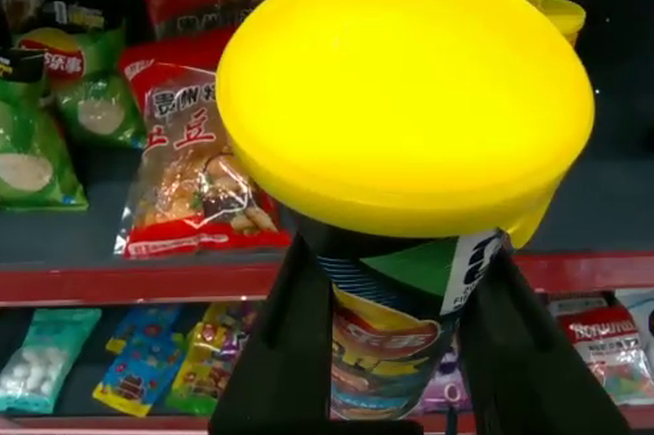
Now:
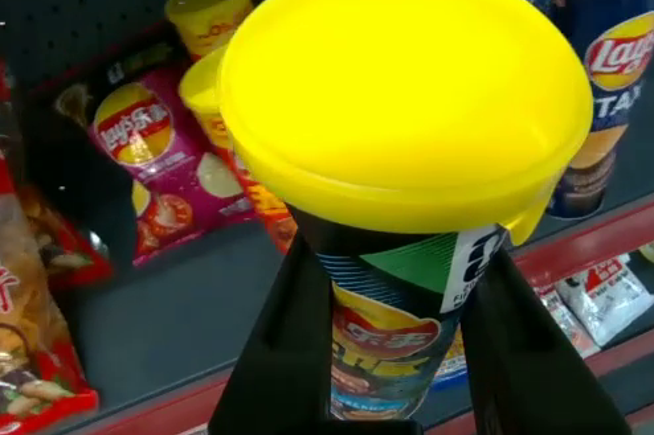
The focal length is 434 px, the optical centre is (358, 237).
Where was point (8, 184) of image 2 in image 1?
hidden
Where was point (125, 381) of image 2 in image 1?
hidden
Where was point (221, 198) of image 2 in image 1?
hidden
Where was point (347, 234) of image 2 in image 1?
on the gripper
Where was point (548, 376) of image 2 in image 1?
on the gripper
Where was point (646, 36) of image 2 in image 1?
out of view
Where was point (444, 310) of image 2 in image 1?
on the gripper
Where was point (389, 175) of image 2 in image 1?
moved
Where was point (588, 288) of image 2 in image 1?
out of view
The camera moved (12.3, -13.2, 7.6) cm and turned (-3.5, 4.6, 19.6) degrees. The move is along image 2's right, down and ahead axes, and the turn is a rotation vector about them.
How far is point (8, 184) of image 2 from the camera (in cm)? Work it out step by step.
Same point in image 1: hidden, so can't triangulate
Depth by eye ≈ 40.9 cm
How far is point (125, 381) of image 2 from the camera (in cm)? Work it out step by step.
Same point in image 1: hidden, so can't triangulate
Depth by eye ≈ 38.0 cm
